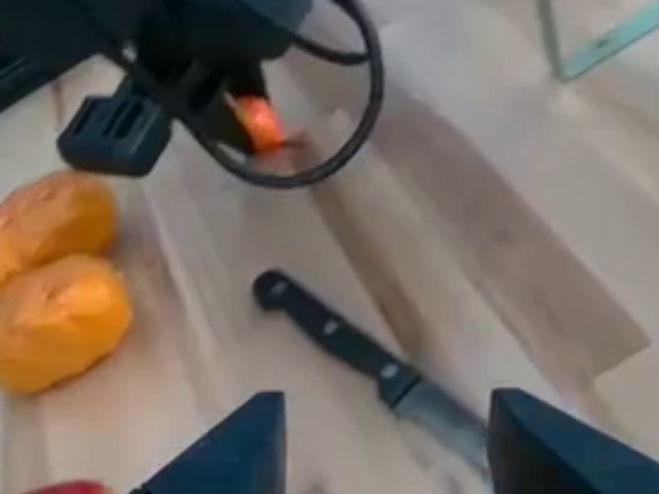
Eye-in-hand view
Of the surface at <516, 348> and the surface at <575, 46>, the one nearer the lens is the surface at <516, 348>.
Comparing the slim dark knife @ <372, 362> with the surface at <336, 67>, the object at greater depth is the surface at <336, 67>.
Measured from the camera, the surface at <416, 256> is 14.7 in away.
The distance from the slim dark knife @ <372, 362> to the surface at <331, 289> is 2.3 in.
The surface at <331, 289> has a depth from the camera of 15.0 in.
